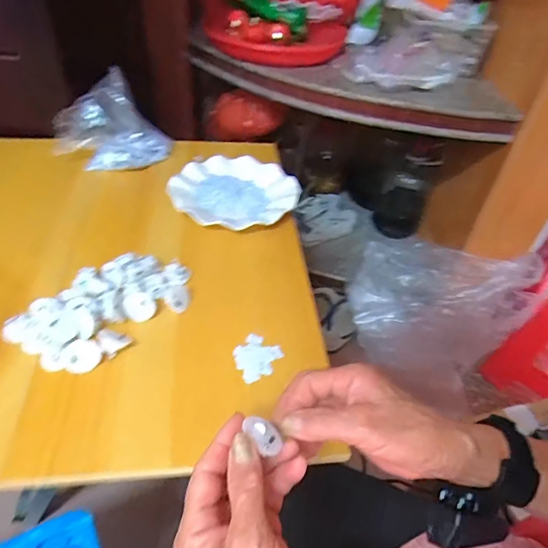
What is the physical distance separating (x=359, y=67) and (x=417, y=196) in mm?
538

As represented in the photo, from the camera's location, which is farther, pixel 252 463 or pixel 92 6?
pixel 92 6

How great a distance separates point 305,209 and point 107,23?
0.748 metres

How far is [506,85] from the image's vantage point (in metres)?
1.069

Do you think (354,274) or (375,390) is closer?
(375,390)

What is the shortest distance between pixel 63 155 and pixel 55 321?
36.1 cm

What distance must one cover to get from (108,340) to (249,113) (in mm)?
894

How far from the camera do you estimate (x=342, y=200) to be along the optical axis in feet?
4.802

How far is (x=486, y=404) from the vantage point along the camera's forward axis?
1.091 meters

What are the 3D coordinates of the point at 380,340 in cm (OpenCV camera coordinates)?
(27.2, 17.1, 109.6)

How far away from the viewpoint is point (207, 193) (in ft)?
2.133

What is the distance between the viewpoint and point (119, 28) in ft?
3.619

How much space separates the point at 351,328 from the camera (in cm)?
112.5

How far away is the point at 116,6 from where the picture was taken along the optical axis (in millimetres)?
1063

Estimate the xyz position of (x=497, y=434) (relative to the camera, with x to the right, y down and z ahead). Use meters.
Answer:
(0.167, 0.120, 0.319)

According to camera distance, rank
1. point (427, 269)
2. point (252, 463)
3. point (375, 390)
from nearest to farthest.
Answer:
point (252, 463), point (375, 390), point (427, 269)

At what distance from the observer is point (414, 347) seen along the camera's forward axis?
3.525 feet

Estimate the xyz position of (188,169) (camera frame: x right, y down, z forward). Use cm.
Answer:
(-13.7, -16.8, 68.7)

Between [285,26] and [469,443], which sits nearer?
[469,443]

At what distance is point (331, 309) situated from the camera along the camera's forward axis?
1265 millimetres

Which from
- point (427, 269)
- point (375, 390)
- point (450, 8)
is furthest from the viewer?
point (427, 269)

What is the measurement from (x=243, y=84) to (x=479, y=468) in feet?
3.335

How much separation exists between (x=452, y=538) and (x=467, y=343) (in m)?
0.806
